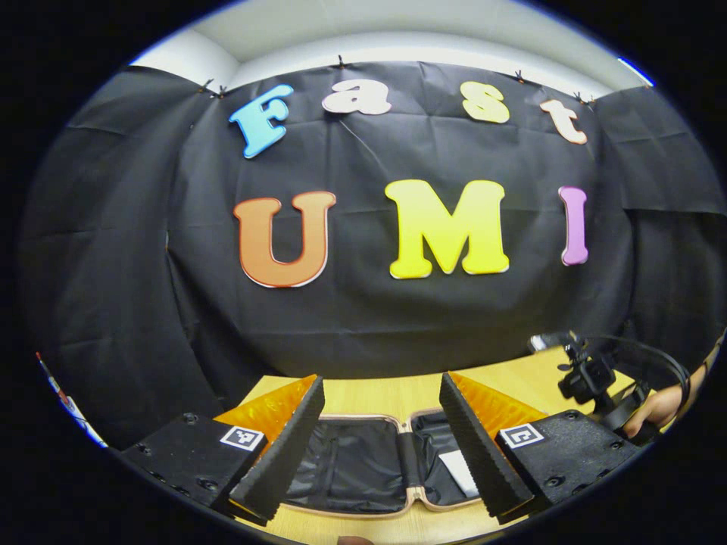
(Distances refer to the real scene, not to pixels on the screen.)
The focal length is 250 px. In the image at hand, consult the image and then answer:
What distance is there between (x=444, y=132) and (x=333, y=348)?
2.660ft

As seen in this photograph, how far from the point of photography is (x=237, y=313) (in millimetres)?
655

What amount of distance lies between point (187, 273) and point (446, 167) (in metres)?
0.877

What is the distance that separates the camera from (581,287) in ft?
1.917

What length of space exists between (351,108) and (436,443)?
3.385 ft

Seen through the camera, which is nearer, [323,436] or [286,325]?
[323,436]

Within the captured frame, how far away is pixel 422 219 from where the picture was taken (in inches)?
24.10

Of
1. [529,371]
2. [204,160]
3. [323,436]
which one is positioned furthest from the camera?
[204,160]

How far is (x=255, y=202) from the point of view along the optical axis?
0.643m

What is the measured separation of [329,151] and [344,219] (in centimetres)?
25.1

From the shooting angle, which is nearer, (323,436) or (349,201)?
(323,436)

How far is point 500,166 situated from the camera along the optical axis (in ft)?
1.936

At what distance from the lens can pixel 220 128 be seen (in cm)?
63.3

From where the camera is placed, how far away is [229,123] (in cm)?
63.2

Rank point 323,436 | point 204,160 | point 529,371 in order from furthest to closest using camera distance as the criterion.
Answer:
point 204,160
point 529,371
point 323,436

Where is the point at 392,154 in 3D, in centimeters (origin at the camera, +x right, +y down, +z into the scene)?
(7.6, -38.7, 61.0)

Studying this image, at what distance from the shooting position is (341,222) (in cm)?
63.0

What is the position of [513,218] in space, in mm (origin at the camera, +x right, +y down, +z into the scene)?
(438, -186, 594)

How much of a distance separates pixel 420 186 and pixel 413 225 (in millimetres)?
131

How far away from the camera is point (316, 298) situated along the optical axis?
0.644m

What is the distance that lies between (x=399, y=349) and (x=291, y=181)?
63.0 centimetres

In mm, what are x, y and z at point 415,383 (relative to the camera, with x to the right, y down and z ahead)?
(142, 362, 609)

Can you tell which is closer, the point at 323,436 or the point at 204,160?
the point at 323,436
